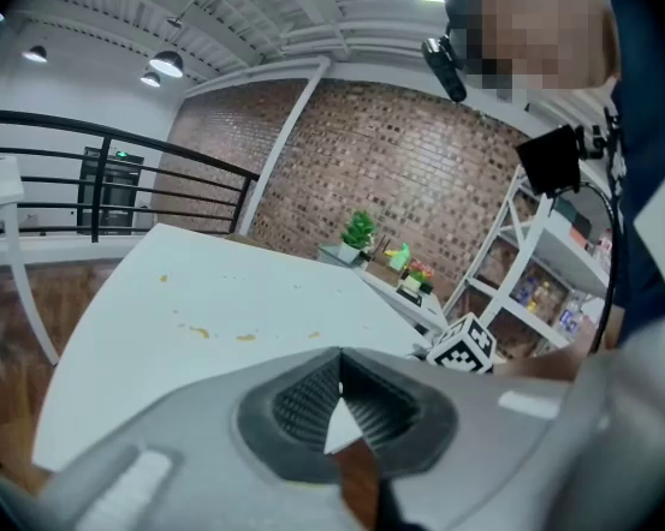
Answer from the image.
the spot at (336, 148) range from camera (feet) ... 5
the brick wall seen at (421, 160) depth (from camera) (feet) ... 4
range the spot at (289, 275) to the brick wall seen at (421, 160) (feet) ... 5
